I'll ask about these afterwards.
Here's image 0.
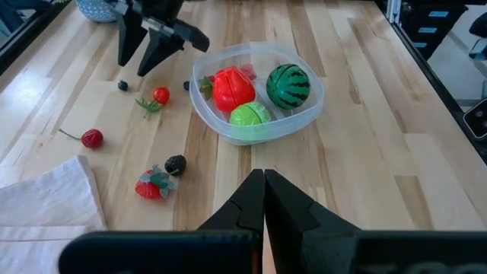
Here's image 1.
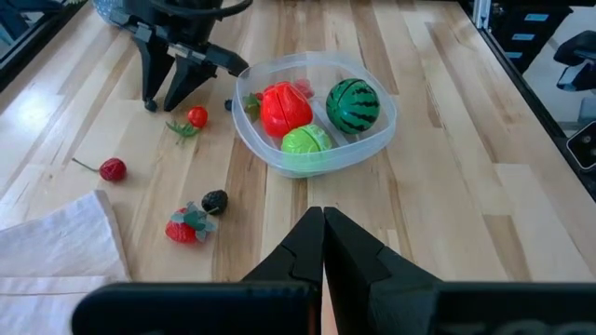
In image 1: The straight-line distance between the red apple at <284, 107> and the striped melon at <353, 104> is 74 mm.
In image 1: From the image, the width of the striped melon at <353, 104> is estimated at 61 mm.
